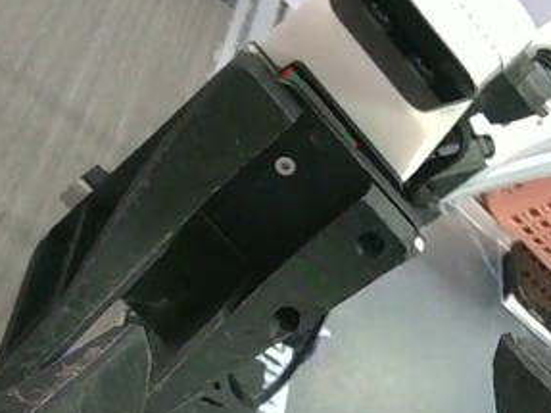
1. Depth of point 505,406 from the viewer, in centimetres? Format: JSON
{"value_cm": 13.6}
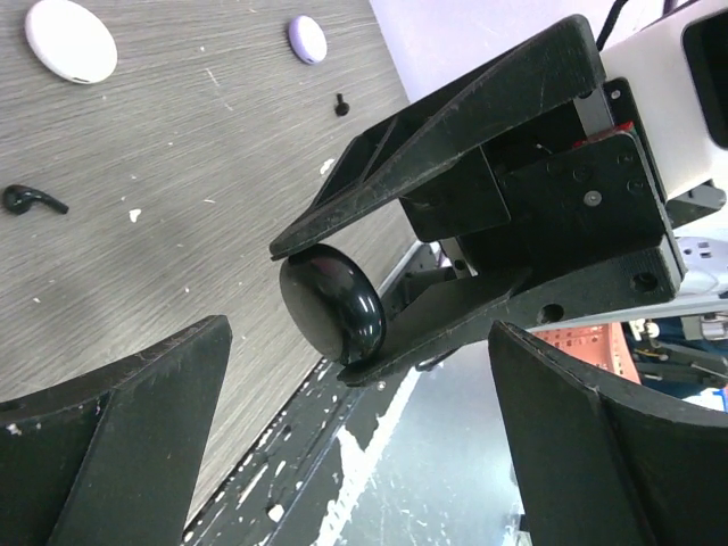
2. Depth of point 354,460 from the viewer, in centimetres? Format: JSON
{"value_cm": 43.6}
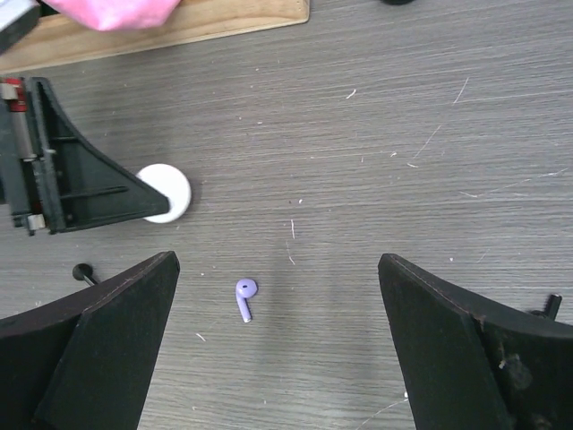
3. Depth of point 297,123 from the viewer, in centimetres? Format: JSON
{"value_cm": 32.4}
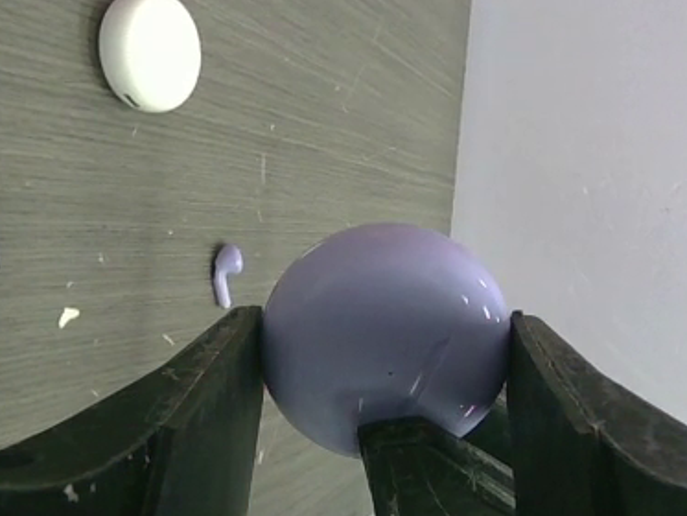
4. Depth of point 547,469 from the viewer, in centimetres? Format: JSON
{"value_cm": 10.3}
